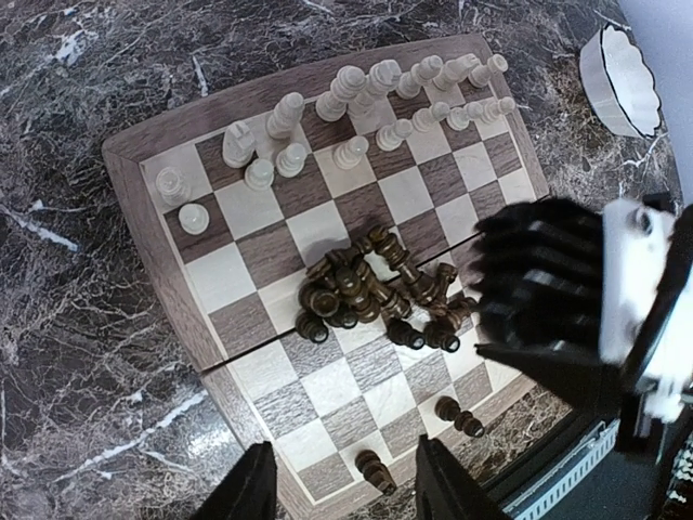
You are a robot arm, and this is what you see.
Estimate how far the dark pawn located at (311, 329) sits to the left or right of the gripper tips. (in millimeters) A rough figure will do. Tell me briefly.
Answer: Roughly 16 mm left for the dark pawn located at (311, 329).
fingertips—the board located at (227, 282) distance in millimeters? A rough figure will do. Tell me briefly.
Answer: roughly 129 mm
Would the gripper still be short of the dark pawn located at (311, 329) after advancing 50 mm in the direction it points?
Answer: Yes
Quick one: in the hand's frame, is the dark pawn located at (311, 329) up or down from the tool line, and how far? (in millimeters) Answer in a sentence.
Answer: The TCP, moving up or down in gripper coordinates to center on the dark pawn located at (311, 329), needs to go 20 mm down.
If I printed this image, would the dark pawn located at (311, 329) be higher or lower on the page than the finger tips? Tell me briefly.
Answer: The dark pawn located at (311, 329) is higher in the image.
